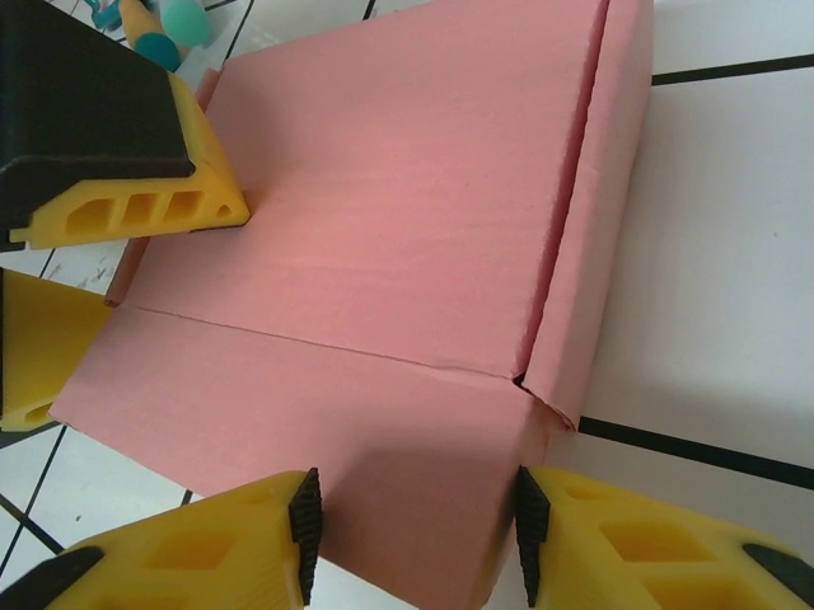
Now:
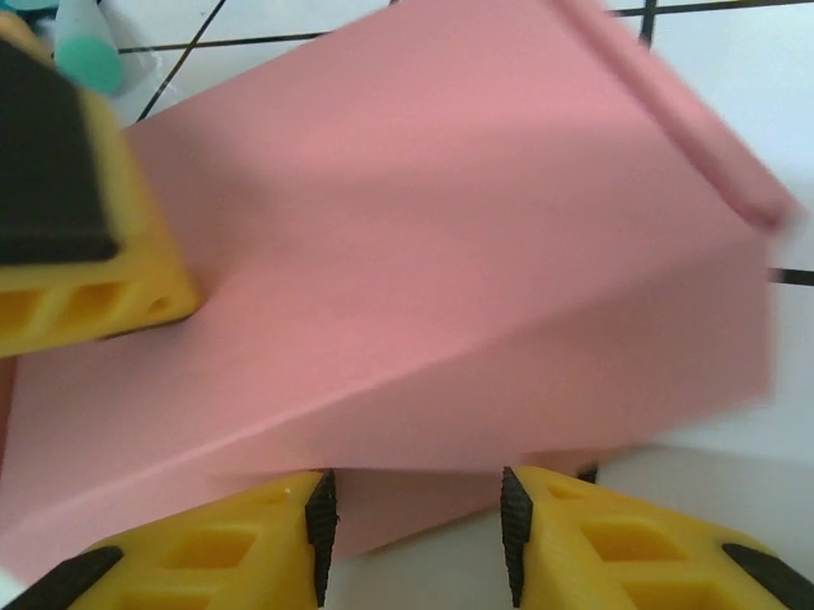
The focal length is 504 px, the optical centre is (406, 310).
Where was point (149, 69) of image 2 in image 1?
[228, 18]
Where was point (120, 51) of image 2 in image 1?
[206, 9]
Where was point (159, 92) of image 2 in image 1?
[237, 35]
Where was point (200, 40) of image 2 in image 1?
out of view
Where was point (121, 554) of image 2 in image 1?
on the gripper
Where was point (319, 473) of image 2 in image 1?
on the gripper
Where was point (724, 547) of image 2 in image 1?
on the gripper
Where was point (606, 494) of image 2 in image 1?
on the gripper
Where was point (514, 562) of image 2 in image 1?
on the gripper
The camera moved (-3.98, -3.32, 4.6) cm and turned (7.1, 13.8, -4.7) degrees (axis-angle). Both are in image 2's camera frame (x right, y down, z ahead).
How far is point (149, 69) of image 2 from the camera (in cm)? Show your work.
Match in image 1: (228, 18)
Lens distortion: small
Corrected for the turn = (228, 18) rotated by (-7.1, -13.8, 4.7) degrees = (119, 50)
Disparity in x = 119 - 149 = -30 px
Pixels from centre = 119 - 406 = -287 px
Depth = (focal length · move right - pixels from centre · move ahead) / disparity = (504 · (-3.98) - (-287) · 4.6) / (-30) = (-2005.92 - (-1320.2)) / (-30) = -685.72 / (-30) = 22.9 cm
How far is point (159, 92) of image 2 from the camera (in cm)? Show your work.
Match in image 1: (237, 35)
Lens distortion: small
Corrected for the turn = (237, 35) rotated by (-7.1, -13.8, 4.7) degrees = (126, 68)
Disparity in x = 126 - 159 = -33 px
Pixels from centre = 126 - 406 = -280 px
Depth = (focal length · move right - pixels from centre · move ahead) / disparity = (504 · (-3.98) - (-280) · 4.6) / (-33) = (-2005.92 - (-1288)) / (-33) = -717.92 / (-33) = 21.8 cm
